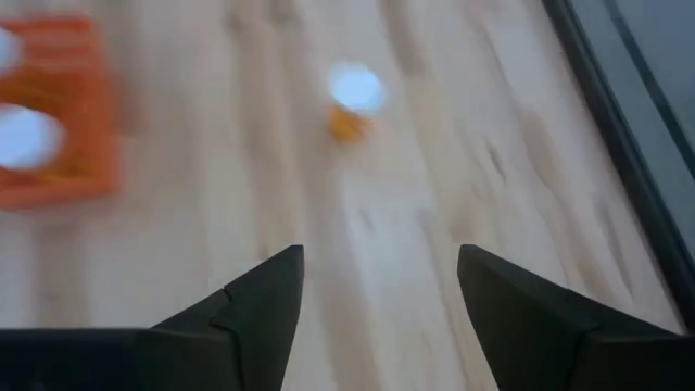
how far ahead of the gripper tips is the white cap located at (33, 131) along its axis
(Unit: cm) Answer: 15 centimetres
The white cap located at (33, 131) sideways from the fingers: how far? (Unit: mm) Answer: 229 millimetres left
